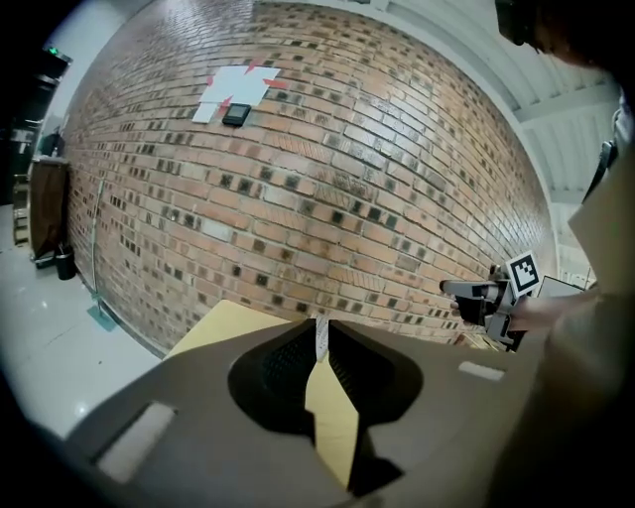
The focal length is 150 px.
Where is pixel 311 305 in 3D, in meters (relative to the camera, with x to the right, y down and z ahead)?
(-0.030, 0.215, 0.561)

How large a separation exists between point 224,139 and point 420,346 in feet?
2.259

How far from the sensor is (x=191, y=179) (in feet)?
1.409

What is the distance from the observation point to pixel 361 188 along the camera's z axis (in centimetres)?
48.3

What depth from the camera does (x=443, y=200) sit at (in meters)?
0.509

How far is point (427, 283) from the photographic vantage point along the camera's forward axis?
22.94 inches

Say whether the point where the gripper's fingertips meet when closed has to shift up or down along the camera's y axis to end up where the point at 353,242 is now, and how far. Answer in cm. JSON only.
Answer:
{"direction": "up", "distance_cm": 8.0}

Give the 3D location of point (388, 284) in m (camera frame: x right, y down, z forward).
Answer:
(0.283, 0.139, 0.566)

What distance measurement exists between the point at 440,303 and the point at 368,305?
0.417 metres

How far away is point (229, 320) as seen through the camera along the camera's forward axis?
0.438 meters

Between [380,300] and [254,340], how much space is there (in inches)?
24.02

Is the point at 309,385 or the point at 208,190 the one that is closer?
the point at 309,385

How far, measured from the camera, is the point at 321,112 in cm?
41.6

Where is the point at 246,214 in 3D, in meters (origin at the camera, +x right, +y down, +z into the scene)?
(-0.247, -0.121, 0.476)

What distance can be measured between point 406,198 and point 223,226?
2.222ft

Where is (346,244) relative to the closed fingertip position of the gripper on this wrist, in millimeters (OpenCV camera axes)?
(91, -73, 411)

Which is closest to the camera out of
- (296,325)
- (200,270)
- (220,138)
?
(296,325)

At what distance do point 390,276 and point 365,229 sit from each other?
0.721 feet

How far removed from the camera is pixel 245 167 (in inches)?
17.38

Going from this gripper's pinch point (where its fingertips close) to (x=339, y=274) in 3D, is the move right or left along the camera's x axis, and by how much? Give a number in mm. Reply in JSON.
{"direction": "right", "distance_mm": 70}

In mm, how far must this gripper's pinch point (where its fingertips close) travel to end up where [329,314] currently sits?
509

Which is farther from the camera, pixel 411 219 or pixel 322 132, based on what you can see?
pixel 411 219

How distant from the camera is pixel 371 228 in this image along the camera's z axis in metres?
0.515

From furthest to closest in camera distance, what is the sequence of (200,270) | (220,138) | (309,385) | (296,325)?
(200,270) > (220,138) > (309,385) > (296,325)

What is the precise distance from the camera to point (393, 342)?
65 millimetres

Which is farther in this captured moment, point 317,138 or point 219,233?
point 219,233

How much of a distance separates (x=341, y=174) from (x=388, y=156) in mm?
196
